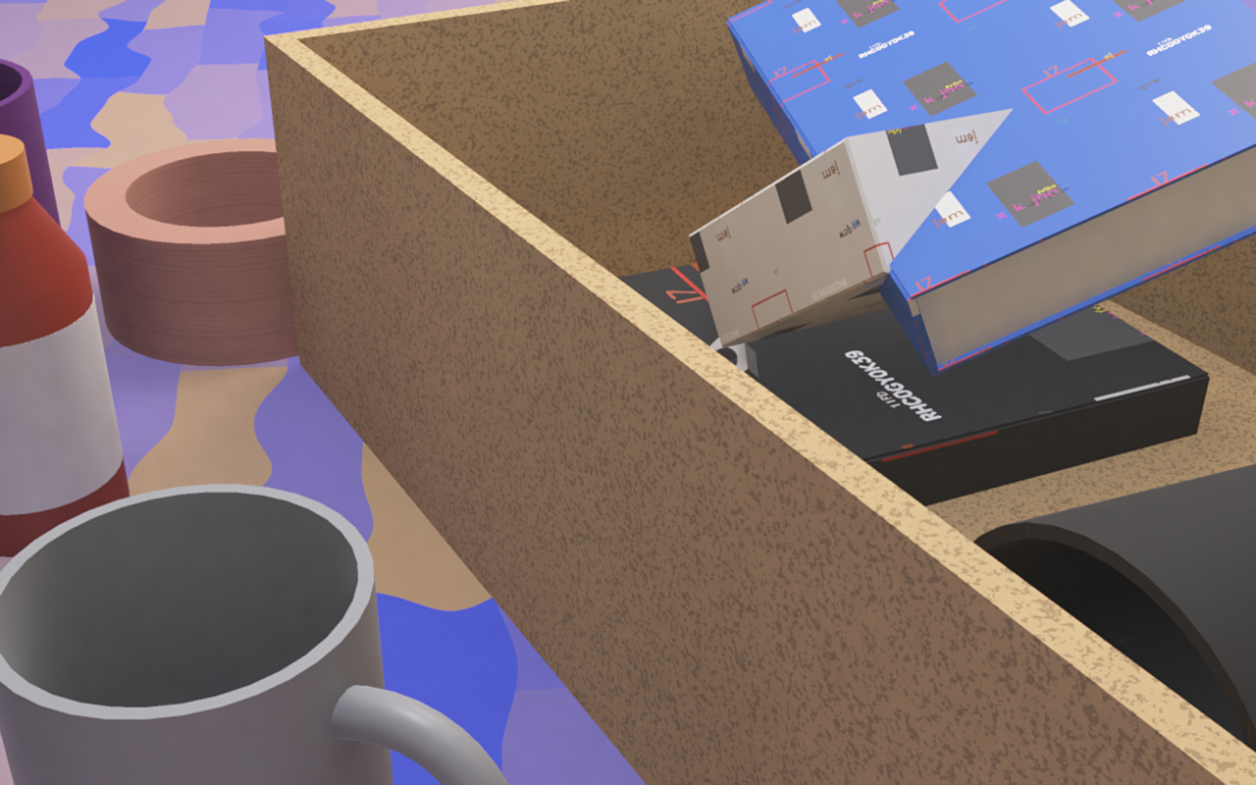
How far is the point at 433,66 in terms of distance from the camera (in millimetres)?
506

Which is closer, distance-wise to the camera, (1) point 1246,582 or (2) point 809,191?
(1) point 1246,582

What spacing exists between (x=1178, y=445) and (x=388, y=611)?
0.263 meters

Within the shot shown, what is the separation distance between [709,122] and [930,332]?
21.9cm

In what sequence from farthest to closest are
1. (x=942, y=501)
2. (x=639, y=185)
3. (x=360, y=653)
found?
(x=639, y=185)
(x=942, y=501)
(x=360, y=653)

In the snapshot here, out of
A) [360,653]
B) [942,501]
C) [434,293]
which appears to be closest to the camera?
[360,653]

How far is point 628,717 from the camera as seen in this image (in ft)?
1.173

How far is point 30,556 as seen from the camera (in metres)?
0.291

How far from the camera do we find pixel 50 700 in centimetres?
25.5

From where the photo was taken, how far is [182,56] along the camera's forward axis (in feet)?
2.815

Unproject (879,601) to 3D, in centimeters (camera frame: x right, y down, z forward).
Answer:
(4.3, 3.5, 25.2)

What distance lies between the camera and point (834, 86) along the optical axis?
1.486 feet

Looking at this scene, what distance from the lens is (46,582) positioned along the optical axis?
29.7 cm

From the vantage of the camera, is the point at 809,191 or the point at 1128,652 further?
the point at 809,191

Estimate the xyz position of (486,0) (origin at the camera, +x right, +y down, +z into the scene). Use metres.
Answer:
(-0.092, -0.255, 0.970)

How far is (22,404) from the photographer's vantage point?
41.3cm

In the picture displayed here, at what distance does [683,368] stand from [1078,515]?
7.9cm

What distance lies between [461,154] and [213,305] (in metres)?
0.102

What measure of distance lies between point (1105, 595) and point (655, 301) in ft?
0.810

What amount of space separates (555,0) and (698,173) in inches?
3.80

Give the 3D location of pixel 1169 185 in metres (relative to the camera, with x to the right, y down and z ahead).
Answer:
(0.134, -0.051, 0.369)

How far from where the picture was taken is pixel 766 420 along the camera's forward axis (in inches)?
10.73

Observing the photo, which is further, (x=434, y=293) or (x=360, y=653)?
(x=434, y=293)
